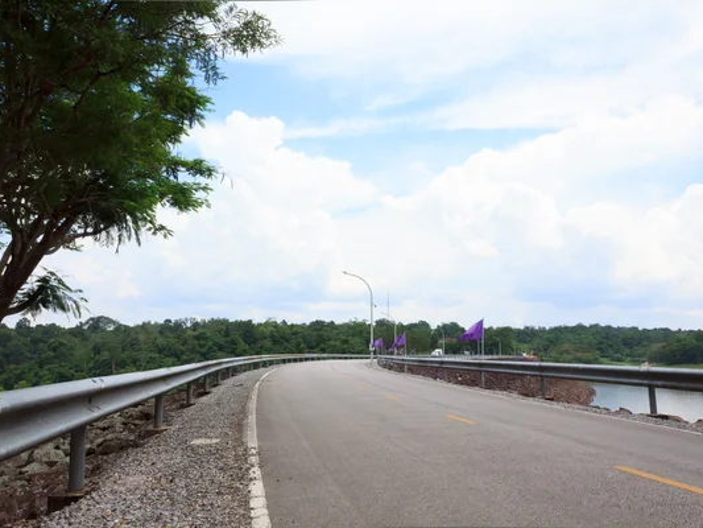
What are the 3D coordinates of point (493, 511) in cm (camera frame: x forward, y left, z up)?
(510, -121, -209)

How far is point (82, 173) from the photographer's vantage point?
990cm

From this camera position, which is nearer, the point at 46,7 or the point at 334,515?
the point at 334,515

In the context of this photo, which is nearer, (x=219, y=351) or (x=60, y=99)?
(x=60, y=99)

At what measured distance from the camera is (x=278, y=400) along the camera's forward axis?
51.8 feet

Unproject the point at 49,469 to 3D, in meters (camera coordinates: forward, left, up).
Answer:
(10.13, 5.10, -3.46)

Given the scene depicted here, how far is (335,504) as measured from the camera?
547 centimetres

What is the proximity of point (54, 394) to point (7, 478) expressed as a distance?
236 inches

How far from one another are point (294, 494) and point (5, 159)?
597 centimetres

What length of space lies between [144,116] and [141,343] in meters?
44.4

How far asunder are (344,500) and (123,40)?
18.9 ft

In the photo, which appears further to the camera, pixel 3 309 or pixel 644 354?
pixel 644 354

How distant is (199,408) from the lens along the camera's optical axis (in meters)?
14.2

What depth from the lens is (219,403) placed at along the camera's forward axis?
15.2m

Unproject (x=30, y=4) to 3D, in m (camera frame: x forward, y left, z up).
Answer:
(7.21, 3.85, 3.11)

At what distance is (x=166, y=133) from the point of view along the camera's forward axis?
1071cm

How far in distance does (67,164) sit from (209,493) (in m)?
5.03

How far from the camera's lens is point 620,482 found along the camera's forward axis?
6062 mm

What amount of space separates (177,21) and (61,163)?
2.50 metres

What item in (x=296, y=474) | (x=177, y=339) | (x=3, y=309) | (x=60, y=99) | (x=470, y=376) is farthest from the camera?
(x=177, y=339)

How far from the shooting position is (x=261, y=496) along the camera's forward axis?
228 inches

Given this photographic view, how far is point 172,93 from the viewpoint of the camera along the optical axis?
9.37 m

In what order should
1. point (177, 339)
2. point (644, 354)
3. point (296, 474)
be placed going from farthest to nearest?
point (177, 339), point (644, 354), point (296, 474)
